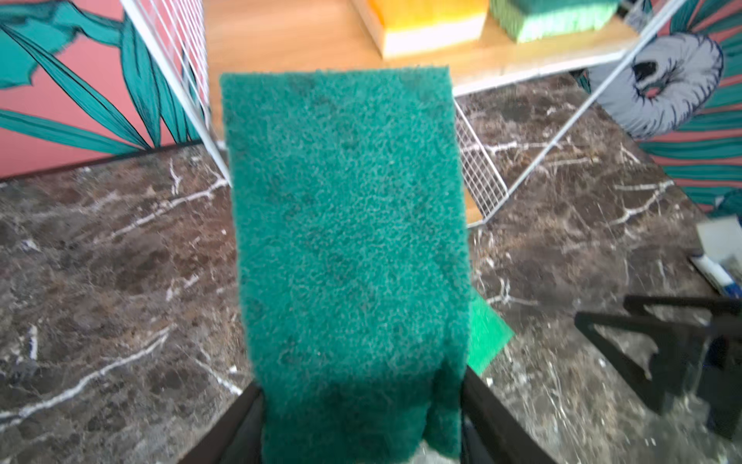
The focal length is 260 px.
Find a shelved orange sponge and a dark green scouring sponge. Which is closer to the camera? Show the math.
Shelved orange sponge: at (410, 26), depth ~ 15.5 cm
Dark green scouring sponge: at (349, 190), depth ~ 7.5 cm
Compare the depths: 7.5 < 15.5
Closer to the camera: dark green scouring sponge
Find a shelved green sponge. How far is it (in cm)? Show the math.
Pixel: (531, 20)
Opposite edges: (499, 21), (608, 21)
Apparent size = 608 - 499 = 109 px
Physical size ~ 7.4 cm
Distance = focal length * physical size / apparent size = 260 * 7.4 / 109 = 17.7 cm
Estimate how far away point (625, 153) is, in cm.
48.6
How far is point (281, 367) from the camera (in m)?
0.075
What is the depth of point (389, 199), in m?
0.075
